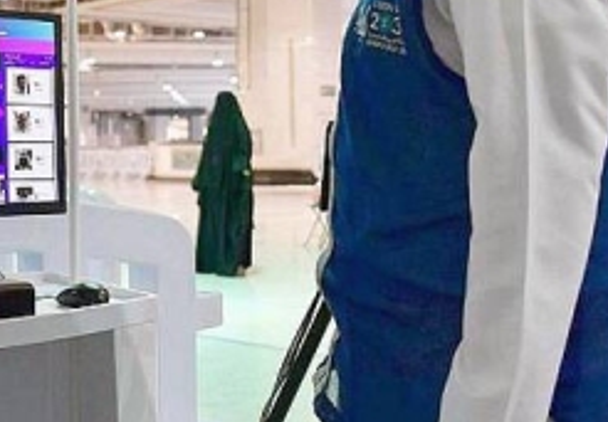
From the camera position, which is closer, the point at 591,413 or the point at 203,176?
the point at 591,413

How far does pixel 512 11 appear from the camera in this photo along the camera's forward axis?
117 centimetres

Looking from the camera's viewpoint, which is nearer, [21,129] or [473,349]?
[473,349]

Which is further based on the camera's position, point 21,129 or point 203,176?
point 203,176

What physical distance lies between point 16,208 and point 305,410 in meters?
2.78

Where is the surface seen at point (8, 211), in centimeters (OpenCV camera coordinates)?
(-46, 0, 184)

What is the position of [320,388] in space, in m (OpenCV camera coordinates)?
(0.02, 0.21, 1.49)

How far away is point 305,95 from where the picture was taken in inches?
656

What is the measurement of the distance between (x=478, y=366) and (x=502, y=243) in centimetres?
12

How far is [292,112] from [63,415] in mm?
14888

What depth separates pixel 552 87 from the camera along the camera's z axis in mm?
1178

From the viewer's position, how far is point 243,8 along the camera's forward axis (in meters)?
17.0

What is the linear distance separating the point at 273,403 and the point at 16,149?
56 centimetres

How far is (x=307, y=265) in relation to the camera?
8816mm

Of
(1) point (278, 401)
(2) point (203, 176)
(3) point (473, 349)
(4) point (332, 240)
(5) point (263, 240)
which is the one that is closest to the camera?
(3) point (473, 349)

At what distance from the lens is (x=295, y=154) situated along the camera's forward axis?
16788 mm

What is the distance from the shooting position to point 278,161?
16850 mm

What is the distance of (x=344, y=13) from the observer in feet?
59.4

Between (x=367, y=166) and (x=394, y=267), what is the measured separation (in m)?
0.11

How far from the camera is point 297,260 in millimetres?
9067

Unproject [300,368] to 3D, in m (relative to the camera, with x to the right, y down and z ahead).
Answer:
(-0.01, 0.22, 1.75)

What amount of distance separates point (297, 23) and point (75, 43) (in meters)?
14.6

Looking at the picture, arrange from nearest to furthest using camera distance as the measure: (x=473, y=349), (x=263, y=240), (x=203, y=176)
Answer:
(x=473, y=349), (x=203, y=176), (x=263, y=240)
